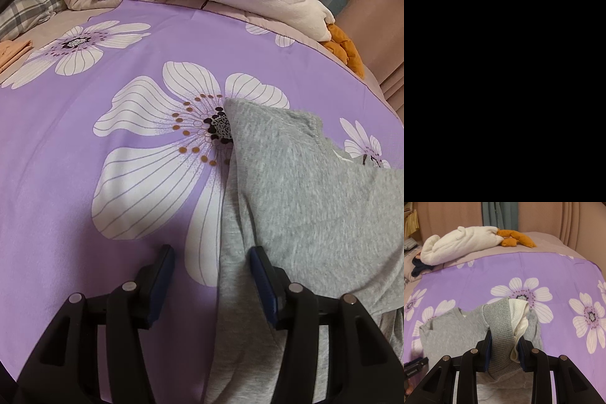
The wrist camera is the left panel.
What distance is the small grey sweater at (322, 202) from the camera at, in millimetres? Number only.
135
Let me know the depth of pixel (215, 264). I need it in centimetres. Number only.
11.1
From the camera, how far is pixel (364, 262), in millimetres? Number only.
125
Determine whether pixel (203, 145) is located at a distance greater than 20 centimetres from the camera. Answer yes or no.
no
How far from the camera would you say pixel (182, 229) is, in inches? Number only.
4.5
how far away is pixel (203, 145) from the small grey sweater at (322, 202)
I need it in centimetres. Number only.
10.8
